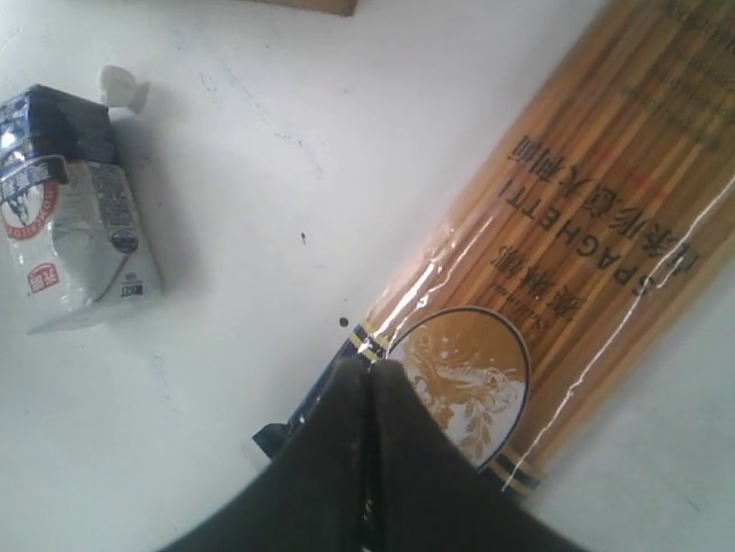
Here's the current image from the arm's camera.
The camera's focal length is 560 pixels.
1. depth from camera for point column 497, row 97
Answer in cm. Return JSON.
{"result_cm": 23.3}
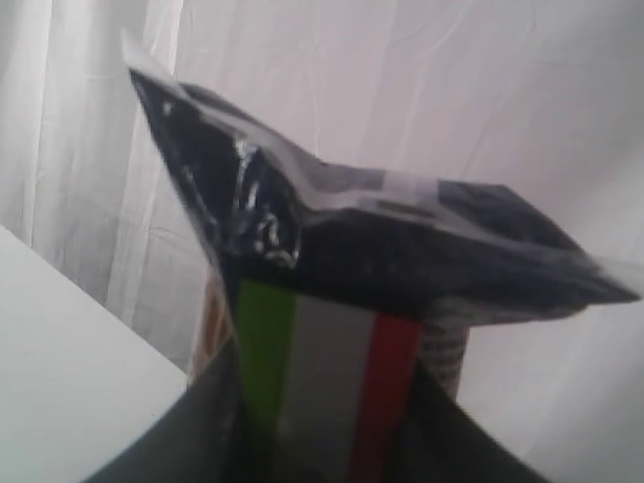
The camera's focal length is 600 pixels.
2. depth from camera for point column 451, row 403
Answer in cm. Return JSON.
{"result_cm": 9.1}
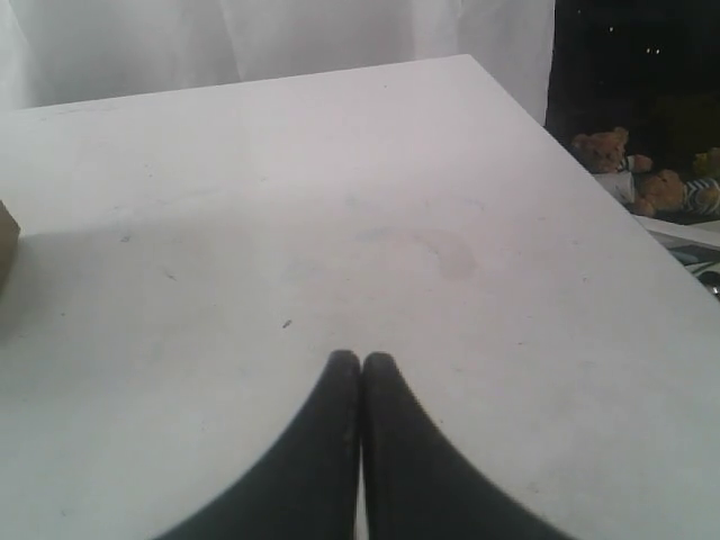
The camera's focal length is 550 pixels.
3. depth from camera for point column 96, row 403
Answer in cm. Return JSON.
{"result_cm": 31.1}
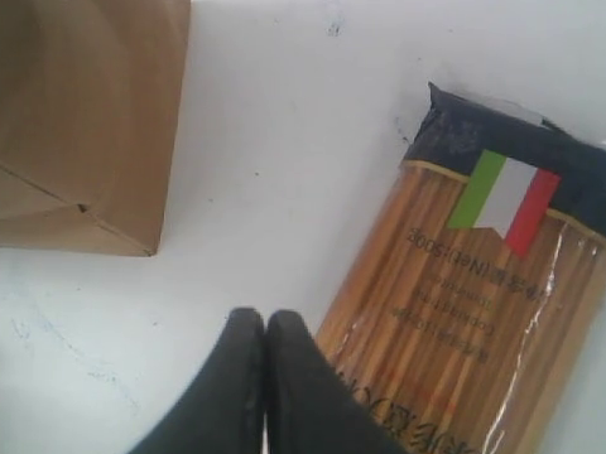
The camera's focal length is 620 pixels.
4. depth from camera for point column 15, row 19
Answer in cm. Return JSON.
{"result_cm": 17.4}
